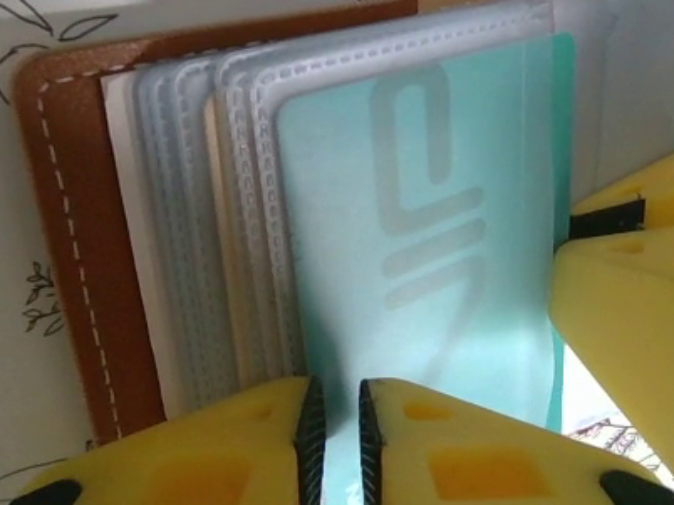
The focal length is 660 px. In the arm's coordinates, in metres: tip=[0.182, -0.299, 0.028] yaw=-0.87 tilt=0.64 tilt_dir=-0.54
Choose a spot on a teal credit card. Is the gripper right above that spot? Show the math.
Teal credit card: pixel (440, 250)
Going straight down, the gripper lands at: (333, 400)
Gap right in the image: about 0.019 m
Gap up in the image: about 0.019 m
Image right, in the arm's axes = (cos(yaw), sin(yaw)) = (cos(-0.87), sin(-0.87)) = (0.645, -0.764)
Image up, in the arm's axes = (-sin(yaw), cos(yaw)) = (0.764, 0.645)
Move = gap right * image right + gap up * image up = 0.019 * (0.645, -0.764) + 0.019 * (0.764, 0.645) = (0.027, -0.002) m
New position = tip + move = (0.182, -0.299) + (0.027, -0.002) = (0.209, -0.301) m
Distance to move = sqrt(0.027^2 + (-0.002)^2) = 0.027 m
Lined up (within 0.02 m)? 0.027 >= 0.02, so no
